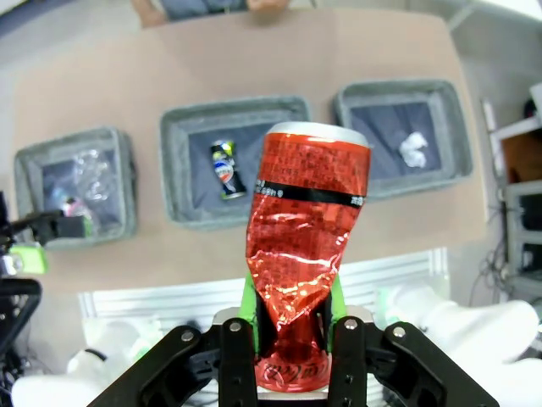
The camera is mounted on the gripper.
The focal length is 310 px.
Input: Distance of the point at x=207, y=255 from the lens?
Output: 627 millimeters
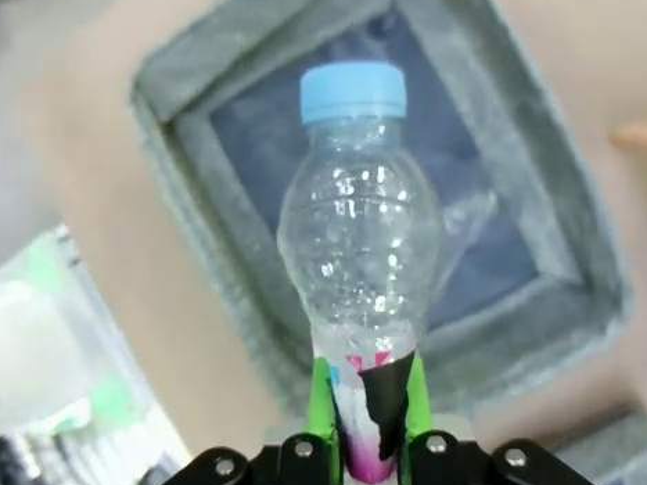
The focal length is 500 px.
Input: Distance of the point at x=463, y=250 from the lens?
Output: 342 millimeters
